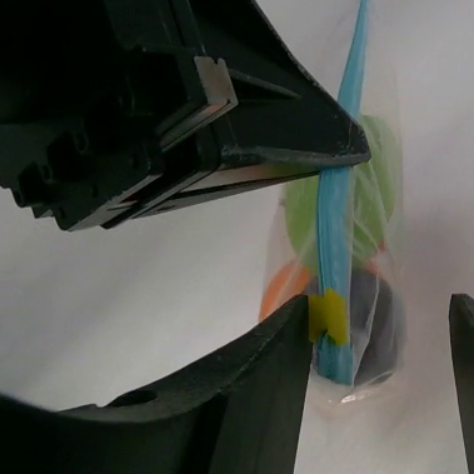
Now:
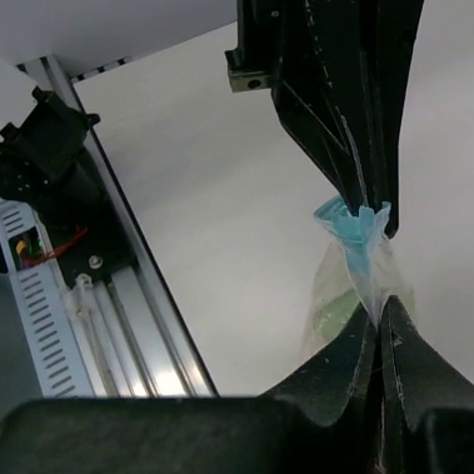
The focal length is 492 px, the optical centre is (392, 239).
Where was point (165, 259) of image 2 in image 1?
hidden
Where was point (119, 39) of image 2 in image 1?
out of view
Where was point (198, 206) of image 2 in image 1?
[85, 368]
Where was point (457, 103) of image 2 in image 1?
[380, 105]
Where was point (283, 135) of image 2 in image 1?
[170, 225]
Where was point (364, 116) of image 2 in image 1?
moved
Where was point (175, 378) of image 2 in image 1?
out of view
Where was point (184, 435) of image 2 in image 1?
on the gripper
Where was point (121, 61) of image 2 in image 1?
out of view
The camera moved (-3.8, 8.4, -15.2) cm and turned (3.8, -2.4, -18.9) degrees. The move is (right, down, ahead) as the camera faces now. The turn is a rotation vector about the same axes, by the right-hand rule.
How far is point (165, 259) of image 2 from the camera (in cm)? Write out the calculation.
In image 1: hidden, so can't triangulate
Depth ≈ 51.5 cm
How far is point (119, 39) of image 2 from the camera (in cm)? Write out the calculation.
In image 1: out of view, so can't triangulate
Depth ≈ 73.7 cm
